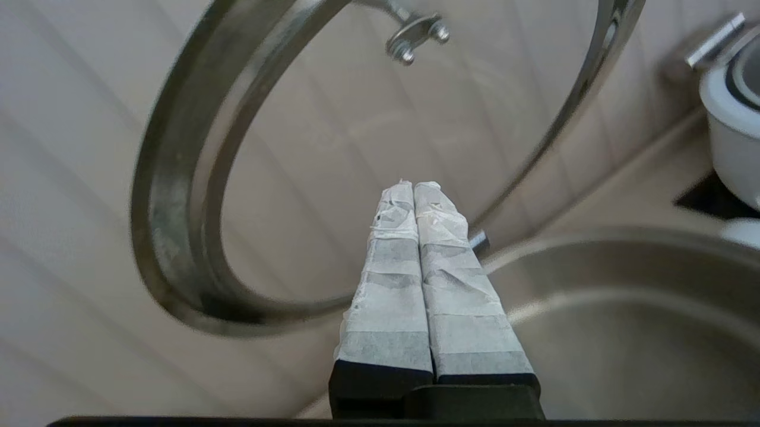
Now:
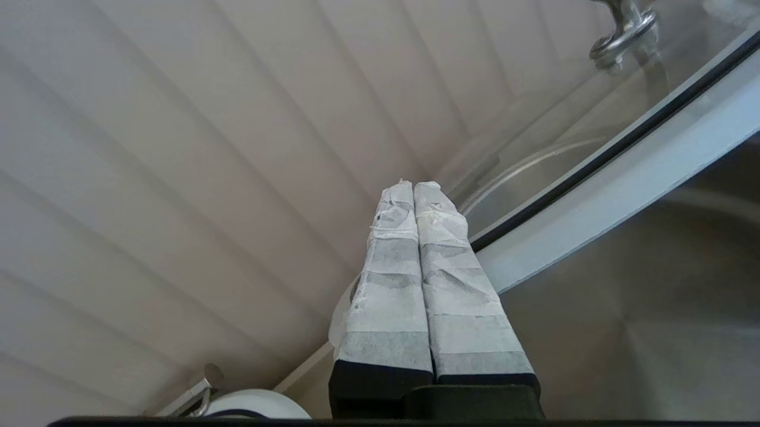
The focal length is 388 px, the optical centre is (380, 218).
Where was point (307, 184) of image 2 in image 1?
[293, 254]
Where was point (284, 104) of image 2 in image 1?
[275, 177]
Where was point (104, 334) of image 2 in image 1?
[67, 390]
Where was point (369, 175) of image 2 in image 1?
[358, 249]
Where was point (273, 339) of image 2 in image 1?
[245, 406]
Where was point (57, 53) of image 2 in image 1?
[56, 121]
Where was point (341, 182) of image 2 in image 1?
[328, 254]
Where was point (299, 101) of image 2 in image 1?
[291, 175]
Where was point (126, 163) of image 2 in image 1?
[111, 225]
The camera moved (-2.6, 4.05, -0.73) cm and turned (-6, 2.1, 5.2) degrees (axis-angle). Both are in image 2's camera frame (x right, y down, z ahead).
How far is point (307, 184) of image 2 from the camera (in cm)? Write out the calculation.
In image 1: (293, 254)
Lens distortion: small
With the camera's turn undone = (293, 254) rotated by (6, -2.1, -5.2) degrees = (280, 222)
Disparity in y = 222 - 184 = 38 px
Pixels from centre = 222 - 218 = 4 px
Depth = (focal length × move down - pixels from centre × move ahead) / disparity = (388 × 4.05 - 4 × (-0.73)) / 38 = (1571.4 - (-2.92)) / 38 = 1574.32 / 38 = 41.4 cm
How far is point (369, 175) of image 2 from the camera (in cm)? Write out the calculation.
In image 1: (358, 249)
Lens distortion: small
With the camera's turn undone = (358, 249) rotated by (6, -2.1, -5.2) degrees = (345, 211)
Disparity in y = 211 - 175 = 36 px
Pixels from centre = 211 - 218 = -7 px
Depth = (focal length × move down - pixels from centre × move ahead) / disparity = (388 × 4.05 - (-7) × (-0.73)) / 36 = (1571.4 - 5.11) / 36 = 1566.29 / 36 = 43.5 cm
